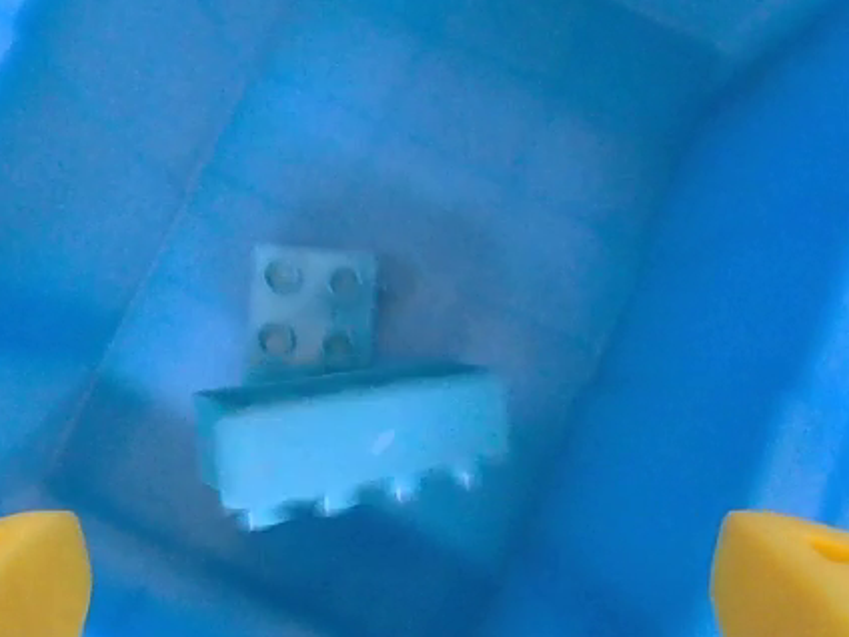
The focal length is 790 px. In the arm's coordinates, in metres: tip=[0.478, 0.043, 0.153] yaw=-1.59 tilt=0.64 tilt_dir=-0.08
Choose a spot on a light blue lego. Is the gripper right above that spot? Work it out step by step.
Light blue lego: pixel (323, 439)
Where the gripper would land: (381, 493)
Gap right in the image ~ -0.012 m
Gap up in the image ~ 0.011 m
Image right, in the arm's axes = (cos(yaw), sin(yaw)) = (cos(-1.59), sin(-1.59)) = (-0.019, -1.000)
Image up, in the arm's axes = (-sin(yaw), cos(yaw)) = (1.000, -0.019)
Move = gap right * image right + gap up * image up = -0.012 * (-0.019, -1.000) + 0.011 * (1.000, -0.019) = (0.011, 0.012) m
Target = tip + move = (0.478, 0.043) + (0.011, 0.012) = (0.489, 0.055) m
Distance to move = sqrt(0.011**2 + 0.012**2) = 0.016 m
Lined up (within 0.02 m)? 0.016 < 0.02, so yes
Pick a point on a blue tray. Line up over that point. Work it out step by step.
Blue tray: pixel (647, 71)
Where the gripper would land: (381, 493)
Gap right in the image ~ 0.081 m
Gap up in the image ~ 0.118 m
Image right, in the arm's axes = (cos(yaw), sin(yaw)) = (cos(-1.59), sin(-1.59)) = (-0.019, -1.000)
Image up, in the arm's axes = (-sin(yaw), cos(yaw)) = (1.000, -0.019)
Move = gap right * image right + gap up * image up = 0.081 * (-0.019, -1.000) + 0.118 * (1.000, -0.019) = (0.116, -0.083) m
Target = tip + move = (0.478, 0.043) + (0.116, -0.083) = (0.594, -0.040) m
Distance to move = sqrt(0.116**2 + (-0.083)**2) = 0.143 m
Lined up before moving (within 0.02 m)? 0.143 >= 0.02, so no
